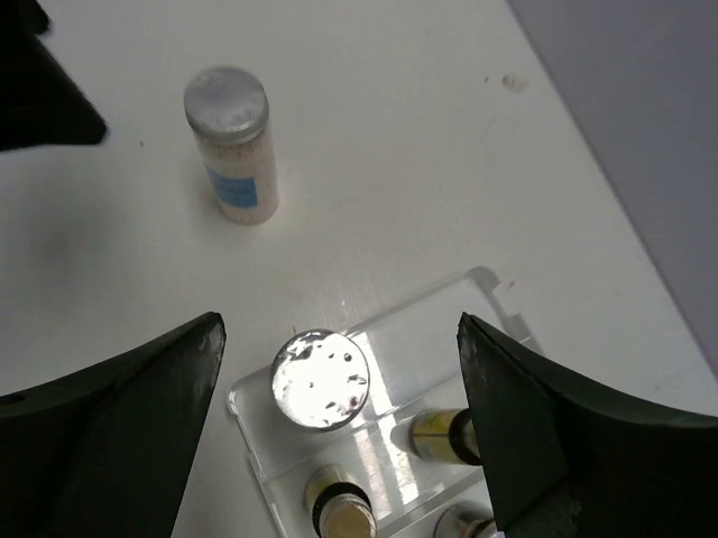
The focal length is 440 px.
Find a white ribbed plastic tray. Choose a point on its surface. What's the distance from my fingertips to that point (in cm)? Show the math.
Where the fingertips would meet: pixel (340, 324), depth ≈ 14.9 cm
White ribbed plastic tray: pixel (407, 342), depth ≈ 41.4 cm
Forward = object depth - fingertip depth = 41.4 - 14.9 = 26.5 cm
Right of the fingertips ≈ 5.2 cm
Down from the fingertips ≈ 4.6 cm
Straight-line distance = √(forward² + right² + down²) = √(26.5² + 5.2² + 4.6²) = 27.4 cm
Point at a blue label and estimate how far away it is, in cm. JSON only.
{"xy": [238, 193], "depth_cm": 37.7}
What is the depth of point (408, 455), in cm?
38.1
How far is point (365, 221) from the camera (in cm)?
45.4
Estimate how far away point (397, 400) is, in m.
0.40
